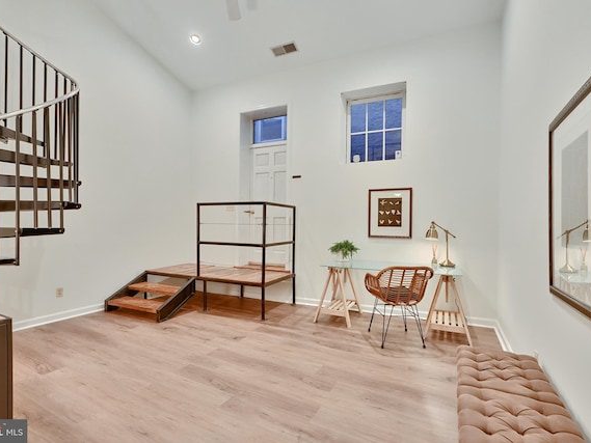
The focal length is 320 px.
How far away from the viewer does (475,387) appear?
5.17 ft

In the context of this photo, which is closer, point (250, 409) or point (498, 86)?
point (250, 409)

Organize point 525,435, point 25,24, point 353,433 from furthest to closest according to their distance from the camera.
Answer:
1. point 25,24
2. point 353,433
3. point 525,435

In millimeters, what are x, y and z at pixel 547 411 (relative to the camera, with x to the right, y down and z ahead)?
(1050, 792, 1358)

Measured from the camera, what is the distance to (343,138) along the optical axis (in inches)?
173

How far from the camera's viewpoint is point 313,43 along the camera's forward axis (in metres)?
4.16

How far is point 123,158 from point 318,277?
3186mm

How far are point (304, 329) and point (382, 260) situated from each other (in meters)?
1.35

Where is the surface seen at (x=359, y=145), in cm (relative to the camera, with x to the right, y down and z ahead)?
(88, -104, 441)

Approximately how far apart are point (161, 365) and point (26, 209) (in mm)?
1600

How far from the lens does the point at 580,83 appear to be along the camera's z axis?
4.92ft

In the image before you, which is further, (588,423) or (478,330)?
(478,330)

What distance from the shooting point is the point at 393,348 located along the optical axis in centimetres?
302

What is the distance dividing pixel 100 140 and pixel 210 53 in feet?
6.45

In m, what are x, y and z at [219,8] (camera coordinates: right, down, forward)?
(-0.93, -2.61, 3.90)

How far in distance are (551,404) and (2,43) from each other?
520 centimetres

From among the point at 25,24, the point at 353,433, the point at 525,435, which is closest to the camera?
the point at 525,435

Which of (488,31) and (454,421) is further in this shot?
(488,31)

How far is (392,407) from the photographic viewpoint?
6.73ft

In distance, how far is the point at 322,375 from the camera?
2.47 m

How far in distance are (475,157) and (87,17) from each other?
16.5 ft

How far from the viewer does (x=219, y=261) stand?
17.0ft

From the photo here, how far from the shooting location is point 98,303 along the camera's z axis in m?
4.12
